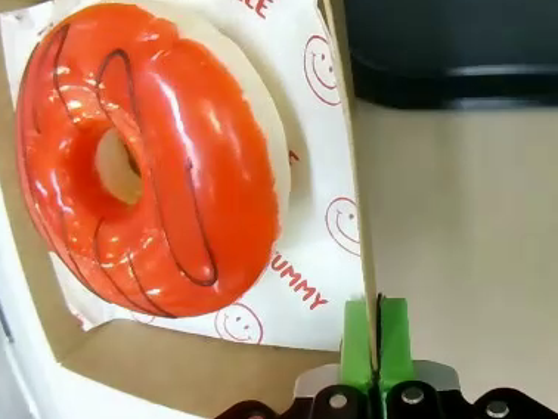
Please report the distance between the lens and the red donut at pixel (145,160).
13.5 cm
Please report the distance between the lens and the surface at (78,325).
20.9 cm
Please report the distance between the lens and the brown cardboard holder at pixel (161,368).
18.5 cm
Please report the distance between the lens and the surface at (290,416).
10.2 cm
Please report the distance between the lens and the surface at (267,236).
14.1 cm
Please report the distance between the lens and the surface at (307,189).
14.7 cm
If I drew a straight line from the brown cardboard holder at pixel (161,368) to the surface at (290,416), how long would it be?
9.6 cm
